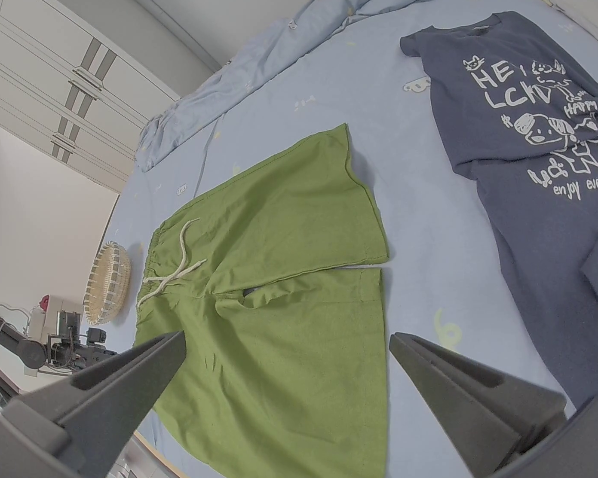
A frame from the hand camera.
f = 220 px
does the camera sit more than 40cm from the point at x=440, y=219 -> No
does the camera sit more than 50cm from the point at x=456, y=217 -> No
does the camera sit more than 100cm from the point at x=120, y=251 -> No
